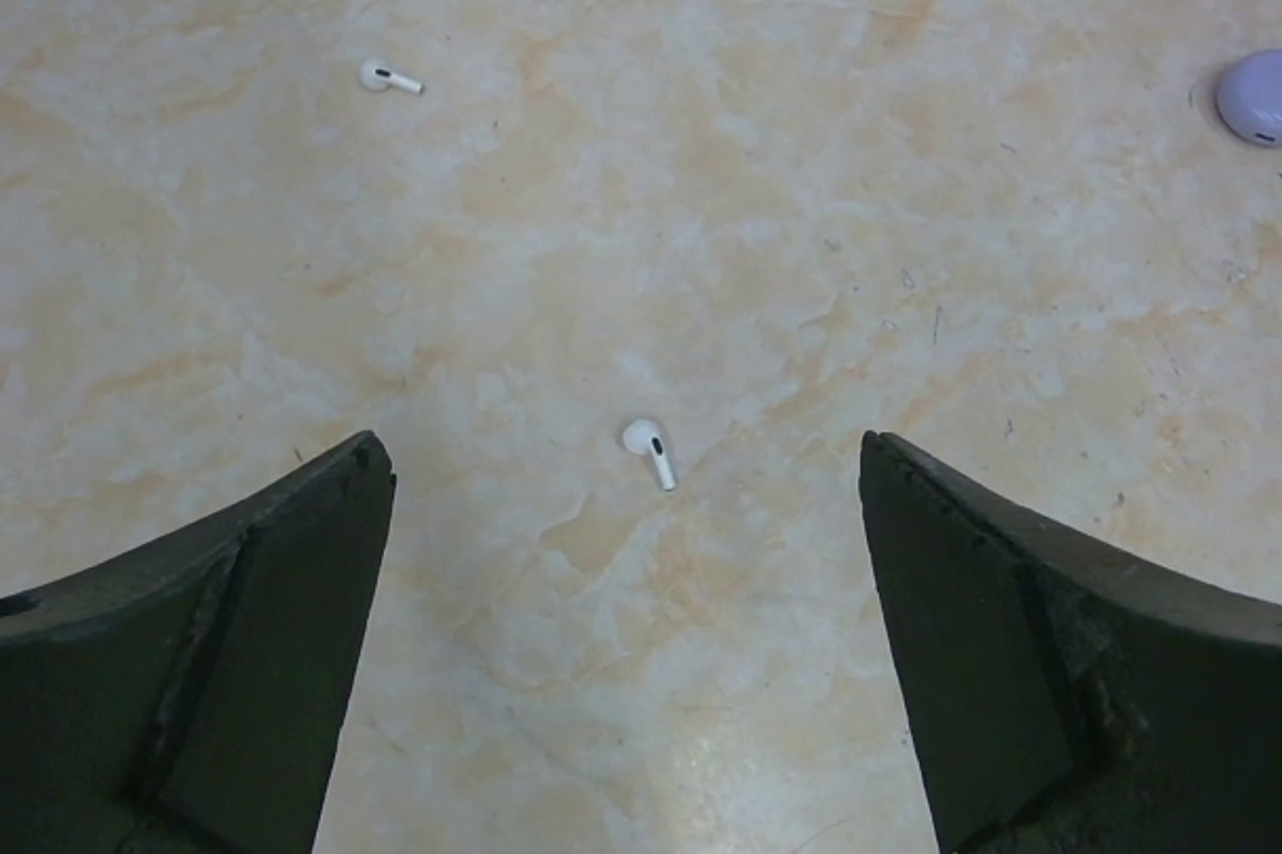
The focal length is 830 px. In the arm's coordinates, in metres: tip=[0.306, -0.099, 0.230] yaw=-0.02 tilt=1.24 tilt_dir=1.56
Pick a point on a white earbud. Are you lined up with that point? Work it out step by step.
White earbud: pixel (642, 437)
Where the gripper would land, going straight down: (654, 577)
Gap right in the image ≈ -0.005 m
Gap up in the image ≈ 0.059 m
Image right, in the arm's axes = (cos(yaw), sin(yaw)) = (cos(-0.02), sin(-0.02)) = (1.000, -0.020)
Image up, in the arm's axes = (-sin(yaw), cos(yaw)) = (0.020, 1.000)
Move = gap right × image right + gap up × image up = -0.005 × (1.000, -0.020) + 0.059 × (0.020, 1.000) = (-0.004, 0.059) m
Target = tip + move = (0.306, -0.099) + (-0.004, 0.059) = (0.302, -0.040) m
Distance to move = √((-0.004)² + 0.059²) = 0.059 m
Lined up (within 0.02 m)? 0.059 ≥ 0.02, so no
